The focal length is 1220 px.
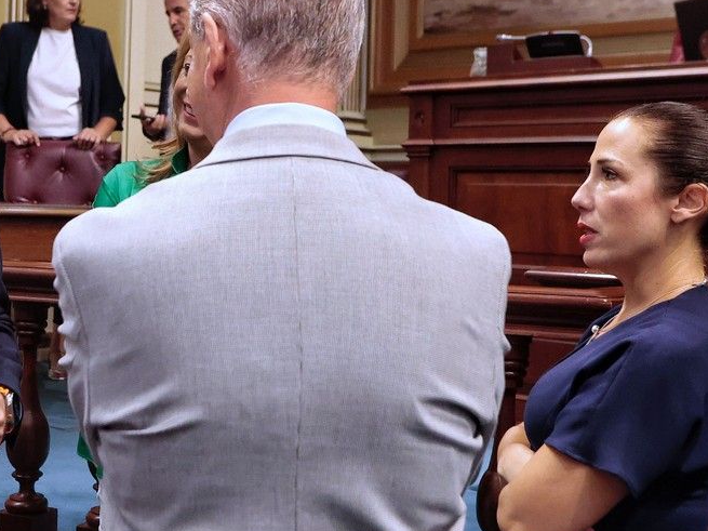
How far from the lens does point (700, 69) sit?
162 inches

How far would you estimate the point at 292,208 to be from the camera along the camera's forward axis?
1010 mm

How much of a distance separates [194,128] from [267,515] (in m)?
1.07

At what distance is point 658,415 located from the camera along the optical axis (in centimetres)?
162

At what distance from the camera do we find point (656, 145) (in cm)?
190

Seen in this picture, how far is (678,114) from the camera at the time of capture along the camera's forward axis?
1930 mm

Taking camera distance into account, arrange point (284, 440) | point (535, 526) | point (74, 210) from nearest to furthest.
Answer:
point (284, 440) < point (535, 526) < point (74, 210)

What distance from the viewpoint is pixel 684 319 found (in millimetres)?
1725

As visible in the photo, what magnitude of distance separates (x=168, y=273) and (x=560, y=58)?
416 cm

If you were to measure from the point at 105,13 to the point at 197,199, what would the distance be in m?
6.11

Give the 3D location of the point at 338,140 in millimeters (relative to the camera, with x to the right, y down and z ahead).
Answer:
(-14, -110, 1075)

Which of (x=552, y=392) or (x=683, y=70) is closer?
(x=552, y=392)

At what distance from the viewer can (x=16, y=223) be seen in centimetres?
415

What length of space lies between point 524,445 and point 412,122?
3252 millimetres

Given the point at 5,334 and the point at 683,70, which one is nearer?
the point at 5,334

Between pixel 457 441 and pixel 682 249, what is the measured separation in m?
0.93

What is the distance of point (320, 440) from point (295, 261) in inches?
5.7

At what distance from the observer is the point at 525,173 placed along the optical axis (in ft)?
15.0

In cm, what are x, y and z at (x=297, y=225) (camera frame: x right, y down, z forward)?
(-5, -3, 101)

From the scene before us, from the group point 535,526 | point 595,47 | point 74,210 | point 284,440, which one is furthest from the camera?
point 595,47

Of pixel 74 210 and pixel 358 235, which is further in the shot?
pixel 74 210

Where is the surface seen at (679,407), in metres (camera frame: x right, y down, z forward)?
(0.42, 0.18, 1.63)

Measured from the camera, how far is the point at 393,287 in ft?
3.33
